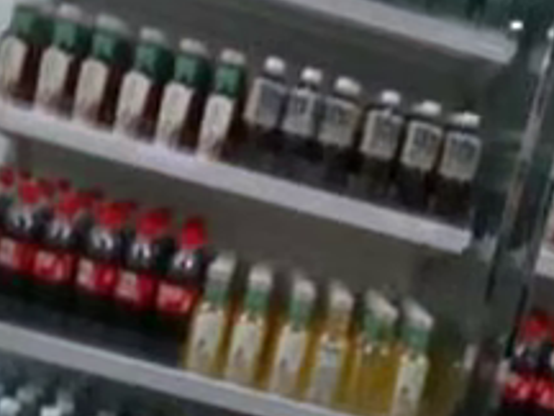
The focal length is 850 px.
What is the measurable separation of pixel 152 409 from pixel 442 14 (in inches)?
37.20

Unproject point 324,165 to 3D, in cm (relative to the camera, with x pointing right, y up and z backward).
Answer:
(8.6, 7.4, -152.3)

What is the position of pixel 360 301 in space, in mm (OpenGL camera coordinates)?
(158, -178, -1583)

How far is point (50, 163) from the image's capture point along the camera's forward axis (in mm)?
1795

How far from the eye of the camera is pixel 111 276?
147.5cm

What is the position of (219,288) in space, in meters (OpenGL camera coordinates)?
(-0.101, -0.144, -1.486)

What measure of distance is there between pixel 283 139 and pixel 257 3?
28.3 cm

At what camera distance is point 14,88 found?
1501 millimetres

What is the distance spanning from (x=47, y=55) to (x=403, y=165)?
0.66 m

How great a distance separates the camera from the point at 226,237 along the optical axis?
5.840 feet

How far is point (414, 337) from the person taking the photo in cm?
149.4

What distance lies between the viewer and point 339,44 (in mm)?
1740

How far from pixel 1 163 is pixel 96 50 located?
41.0cm

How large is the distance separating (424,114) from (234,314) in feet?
1.63

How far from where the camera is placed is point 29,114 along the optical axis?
1.46m

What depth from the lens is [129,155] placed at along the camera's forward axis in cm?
148.6

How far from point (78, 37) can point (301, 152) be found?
442 mm

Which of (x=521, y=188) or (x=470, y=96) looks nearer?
(x=521, y=188)

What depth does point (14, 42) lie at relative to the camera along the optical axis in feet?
4.93
